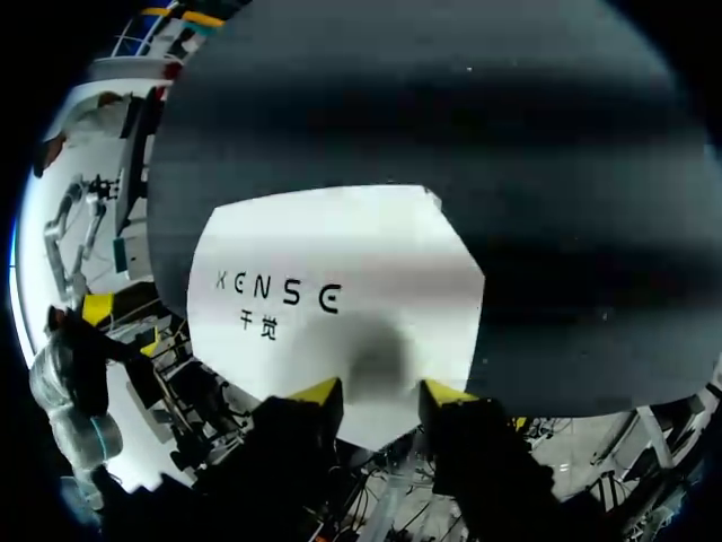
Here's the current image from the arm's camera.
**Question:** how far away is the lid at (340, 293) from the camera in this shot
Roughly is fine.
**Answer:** Roughly 119 mm

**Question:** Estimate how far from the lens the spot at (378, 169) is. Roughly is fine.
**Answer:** Roughly 154 mm

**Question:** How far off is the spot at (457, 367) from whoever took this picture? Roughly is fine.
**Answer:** Roughly 107 mm

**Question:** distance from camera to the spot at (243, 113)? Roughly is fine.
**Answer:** Roughly 187 mm

